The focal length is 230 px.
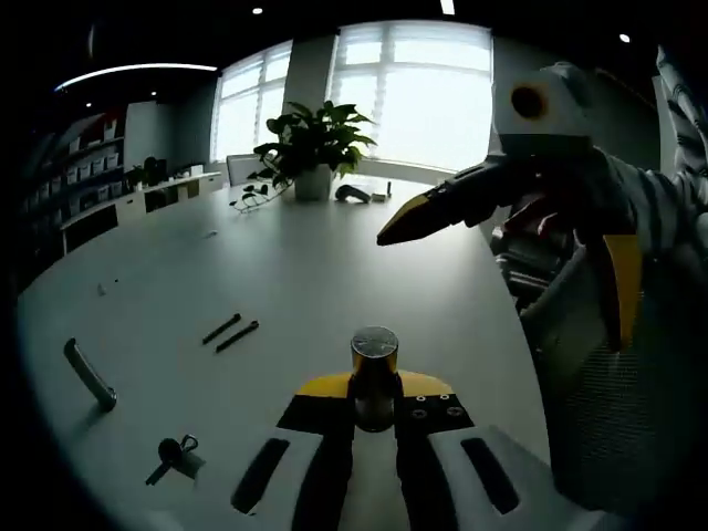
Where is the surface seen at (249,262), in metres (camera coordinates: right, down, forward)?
(-0.184, -0.013, 0.323)

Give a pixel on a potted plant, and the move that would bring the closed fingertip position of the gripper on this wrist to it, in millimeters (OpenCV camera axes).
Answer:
[315, 145], offset (-178, -462, 546)

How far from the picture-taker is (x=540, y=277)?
1.043 meters

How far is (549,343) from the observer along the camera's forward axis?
0.211 metres

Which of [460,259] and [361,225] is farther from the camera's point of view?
[361,225]

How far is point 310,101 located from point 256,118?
1052 millimetres

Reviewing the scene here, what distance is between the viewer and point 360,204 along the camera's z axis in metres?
0.761

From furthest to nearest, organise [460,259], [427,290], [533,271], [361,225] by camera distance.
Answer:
1. [533,271]
2. [361,225]
3. [460,259]
4. [427,290]

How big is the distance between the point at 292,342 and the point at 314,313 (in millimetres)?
47

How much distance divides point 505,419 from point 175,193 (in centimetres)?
409.6

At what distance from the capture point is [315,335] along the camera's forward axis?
0.210 metres

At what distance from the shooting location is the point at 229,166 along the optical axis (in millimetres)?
1228

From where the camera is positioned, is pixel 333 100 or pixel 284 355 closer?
pixel 284 355

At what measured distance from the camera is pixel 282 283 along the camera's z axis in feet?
0.924

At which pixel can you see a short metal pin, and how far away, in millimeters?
[375, 352], 90 millimeters

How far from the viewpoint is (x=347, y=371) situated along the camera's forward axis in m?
0.177

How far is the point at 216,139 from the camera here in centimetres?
290.1

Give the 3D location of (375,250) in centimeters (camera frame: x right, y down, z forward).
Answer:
(0.9, -3.6, 40.6)

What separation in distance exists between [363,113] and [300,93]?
86.6cm
